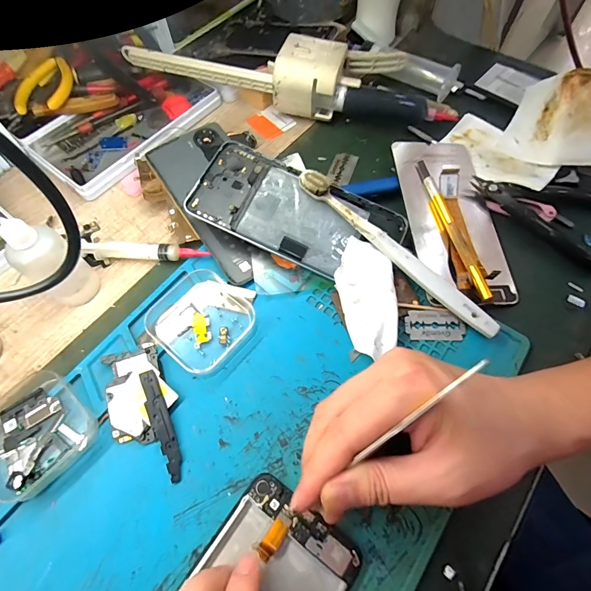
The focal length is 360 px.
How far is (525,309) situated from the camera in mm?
271

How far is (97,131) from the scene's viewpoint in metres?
0.373

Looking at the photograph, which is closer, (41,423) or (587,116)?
(41,423)

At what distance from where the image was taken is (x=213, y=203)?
0.290m

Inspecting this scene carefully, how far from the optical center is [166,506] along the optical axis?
0.708ft

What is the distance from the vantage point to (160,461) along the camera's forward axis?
225 mm

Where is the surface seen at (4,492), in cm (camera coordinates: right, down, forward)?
(-17.2, 11.7, 21.4)

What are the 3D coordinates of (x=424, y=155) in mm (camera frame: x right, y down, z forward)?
(117, -128, 329)

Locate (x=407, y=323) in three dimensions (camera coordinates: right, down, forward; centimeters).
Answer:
(8.3, 2.0, 26.6)

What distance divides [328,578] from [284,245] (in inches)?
8.33

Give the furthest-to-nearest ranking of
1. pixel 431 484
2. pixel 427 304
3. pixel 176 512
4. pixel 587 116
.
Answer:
pixel 587 116
pixel 427 304
pixel 176 512
pixel 431 484

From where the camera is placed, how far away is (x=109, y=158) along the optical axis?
0.355 metres

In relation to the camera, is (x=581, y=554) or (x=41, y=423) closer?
(x=41, y=423)

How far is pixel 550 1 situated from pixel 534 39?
0.570 feet

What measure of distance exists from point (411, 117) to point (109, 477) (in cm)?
38.0

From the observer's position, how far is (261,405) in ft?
0.796

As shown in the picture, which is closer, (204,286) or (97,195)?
(204,286)

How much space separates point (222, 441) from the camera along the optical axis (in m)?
0.233

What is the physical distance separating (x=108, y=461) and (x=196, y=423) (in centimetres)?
5.8

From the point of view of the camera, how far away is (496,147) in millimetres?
341

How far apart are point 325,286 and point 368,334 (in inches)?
2.14

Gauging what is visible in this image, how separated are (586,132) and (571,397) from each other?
245 mm

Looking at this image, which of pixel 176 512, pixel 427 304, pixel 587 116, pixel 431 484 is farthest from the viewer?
pixel 587 116
